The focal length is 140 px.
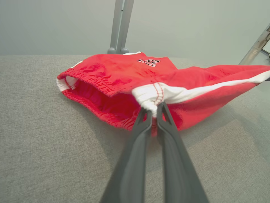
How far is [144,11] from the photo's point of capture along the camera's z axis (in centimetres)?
61.6

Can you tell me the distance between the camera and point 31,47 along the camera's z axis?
0.546 meters

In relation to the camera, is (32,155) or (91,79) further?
(91,79)

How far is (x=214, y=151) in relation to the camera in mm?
217

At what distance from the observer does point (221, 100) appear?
6.09 inches

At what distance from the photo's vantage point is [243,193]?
0.184 metres

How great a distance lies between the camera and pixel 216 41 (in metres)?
0.863

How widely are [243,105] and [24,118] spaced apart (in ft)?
1.520

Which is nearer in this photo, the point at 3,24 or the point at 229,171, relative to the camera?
the point at 229,171

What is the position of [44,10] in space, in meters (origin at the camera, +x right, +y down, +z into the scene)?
(-0.312, -0.315, 0.482)

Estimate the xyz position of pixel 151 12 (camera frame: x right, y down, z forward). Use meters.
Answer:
(0.076, -0.422, 0.629)

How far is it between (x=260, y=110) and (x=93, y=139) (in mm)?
447

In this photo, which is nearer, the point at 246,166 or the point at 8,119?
the point at 8,119

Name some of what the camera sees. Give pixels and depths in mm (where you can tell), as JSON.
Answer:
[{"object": "garment", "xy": [127, 82]}, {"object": "grey post", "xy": [122, 27], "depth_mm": 635}]

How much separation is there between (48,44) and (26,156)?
1.783 feet

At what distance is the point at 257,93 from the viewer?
1.426ft

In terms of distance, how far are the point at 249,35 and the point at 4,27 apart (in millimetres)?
1329

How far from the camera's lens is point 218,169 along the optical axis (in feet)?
0.648
